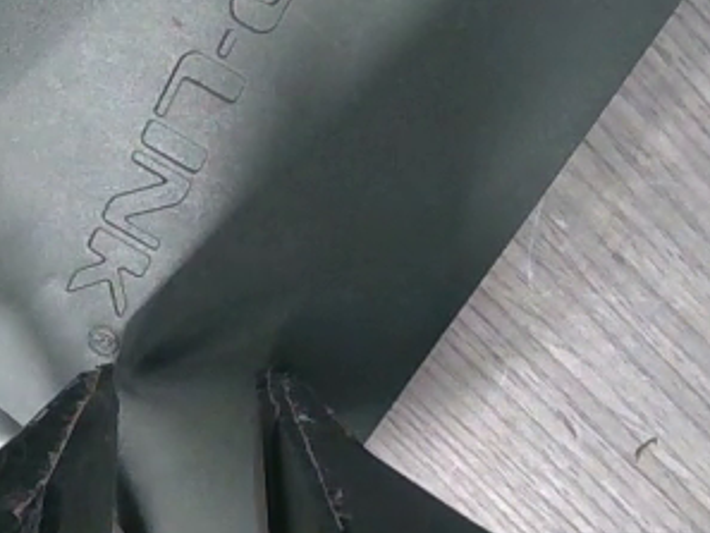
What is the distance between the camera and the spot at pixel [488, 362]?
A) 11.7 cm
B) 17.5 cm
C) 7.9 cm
B
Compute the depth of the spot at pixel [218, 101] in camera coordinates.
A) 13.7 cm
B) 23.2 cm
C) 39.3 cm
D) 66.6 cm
A
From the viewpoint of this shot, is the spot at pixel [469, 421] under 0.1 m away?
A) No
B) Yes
A
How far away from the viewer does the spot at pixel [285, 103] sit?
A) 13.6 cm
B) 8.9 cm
A
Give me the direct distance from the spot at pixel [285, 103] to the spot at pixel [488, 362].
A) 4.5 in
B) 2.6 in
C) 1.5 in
B
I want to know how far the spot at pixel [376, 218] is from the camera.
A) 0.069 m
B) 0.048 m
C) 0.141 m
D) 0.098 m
C
